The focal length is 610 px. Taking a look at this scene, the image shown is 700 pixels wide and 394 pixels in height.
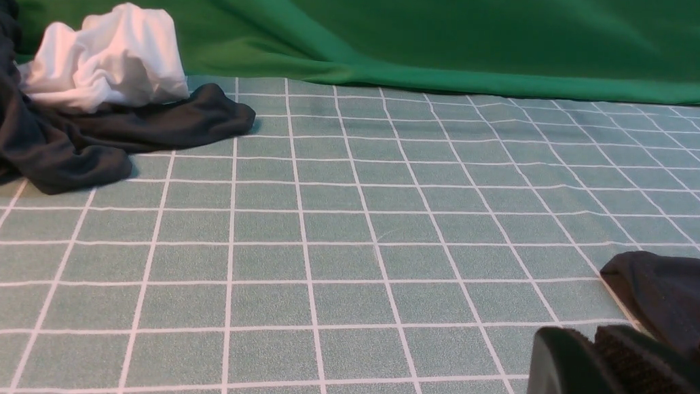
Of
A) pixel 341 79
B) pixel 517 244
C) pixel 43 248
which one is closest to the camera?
pixel 43 248

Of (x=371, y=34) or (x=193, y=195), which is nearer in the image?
(x=193, y=195)

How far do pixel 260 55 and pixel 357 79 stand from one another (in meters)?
0.102

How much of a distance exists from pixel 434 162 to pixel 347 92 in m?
0.151

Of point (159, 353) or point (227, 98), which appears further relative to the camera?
point (227, 98)

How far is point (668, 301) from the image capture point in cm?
36.9

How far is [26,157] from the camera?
404 mm

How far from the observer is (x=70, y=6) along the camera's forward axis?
59.8 cm

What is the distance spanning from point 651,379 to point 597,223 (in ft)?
1.296

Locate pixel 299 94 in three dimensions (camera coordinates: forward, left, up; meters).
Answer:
(0.609, 0.050, 0.102)

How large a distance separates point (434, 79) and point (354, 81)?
8.5cm

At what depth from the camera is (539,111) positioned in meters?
0.642

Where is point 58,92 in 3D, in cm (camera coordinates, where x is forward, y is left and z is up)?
(45.5, 21.4, 7.6)

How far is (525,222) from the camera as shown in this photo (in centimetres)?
45.3

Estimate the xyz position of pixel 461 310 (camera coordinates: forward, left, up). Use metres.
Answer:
(0.360, -0.066, -0.067)

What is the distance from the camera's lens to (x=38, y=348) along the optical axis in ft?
0.990

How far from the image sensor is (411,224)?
17.12 inches

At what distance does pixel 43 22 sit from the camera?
60.2cm

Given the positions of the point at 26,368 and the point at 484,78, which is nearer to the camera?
the point at 26,368

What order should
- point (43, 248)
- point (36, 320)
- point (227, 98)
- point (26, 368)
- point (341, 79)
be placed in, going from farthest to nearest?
point (341, 79) → point (227, 98) → point (43, 248) → point (36, 320) → point (26, 368)

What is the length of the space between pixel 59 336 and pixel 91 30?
0.269 metres

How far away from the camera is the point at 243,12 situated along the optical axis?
61.1 cm

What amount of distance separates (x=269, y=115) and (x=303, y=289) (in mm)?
243
